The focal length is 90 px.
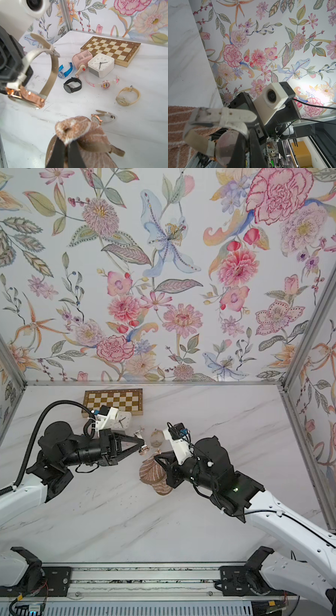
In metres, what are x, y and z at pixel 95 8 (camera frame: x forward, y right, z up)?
(0.577, 0.064, 0.426)

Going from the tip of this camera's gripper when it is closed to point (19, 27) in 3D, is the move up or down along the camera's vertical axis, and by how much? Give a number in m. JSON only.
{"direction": "up", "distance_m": 0.120}

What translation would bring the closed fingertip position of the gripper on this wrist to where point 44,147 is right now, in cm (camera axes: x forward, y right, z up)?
(19.2, -11.0, -14.3)

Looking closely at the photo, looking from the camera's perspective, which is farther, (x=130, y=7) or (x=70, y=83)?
(x=130, y=7)

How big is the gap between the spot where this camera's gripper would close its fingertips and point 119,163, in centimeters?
23.2

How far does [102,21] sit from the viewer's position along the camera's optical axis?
60.7 cm

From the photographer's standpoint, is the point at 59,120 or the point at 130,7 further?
the point at 130,7

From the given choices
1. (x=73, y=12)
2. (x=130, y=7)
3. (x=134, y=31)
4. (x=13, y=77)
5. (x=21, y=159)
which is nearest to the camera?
(x=13, y=77)

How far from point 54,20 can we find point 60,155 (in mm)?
820

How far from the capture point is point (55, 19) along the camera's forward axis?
26.73 inches

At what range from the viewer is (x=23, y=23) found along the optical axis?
11.1cm

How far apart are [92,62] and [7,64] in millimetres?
388

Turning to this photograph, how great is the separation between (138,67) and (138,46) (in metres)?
0.091

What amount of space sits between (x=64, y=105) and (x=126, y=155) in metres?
0.222

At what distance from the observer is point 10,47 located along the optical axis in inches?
2.43

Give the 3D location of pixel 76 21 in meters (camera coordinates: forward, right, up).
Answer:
(0.729, -0.068, 0.459)

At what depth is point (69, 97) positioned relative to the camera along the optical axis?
0.383 meters

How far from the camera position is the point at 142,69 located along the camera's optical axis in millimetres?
411

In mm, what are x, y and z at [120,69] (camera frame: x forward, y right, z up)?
(428, 146, 59)

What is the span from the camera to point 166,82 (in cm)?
36.7

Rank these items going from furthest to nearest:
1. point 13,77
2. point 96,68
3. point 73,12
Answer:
point 73,12 > point 96,68 > point 13,77

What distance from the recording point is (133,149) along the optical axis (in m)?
0.271

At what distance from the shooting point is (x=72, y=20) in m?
0.742

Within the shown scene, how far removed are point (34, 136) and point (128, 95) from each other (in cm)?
35.3

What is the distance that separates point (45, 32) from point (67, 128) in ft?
2.498

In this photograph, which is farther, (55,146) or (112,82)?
(112,82)

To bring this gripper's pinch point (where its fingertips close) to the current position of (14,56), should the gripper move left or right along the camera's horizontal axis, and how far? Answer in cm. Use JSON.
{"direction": "left", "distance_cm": 3.0}
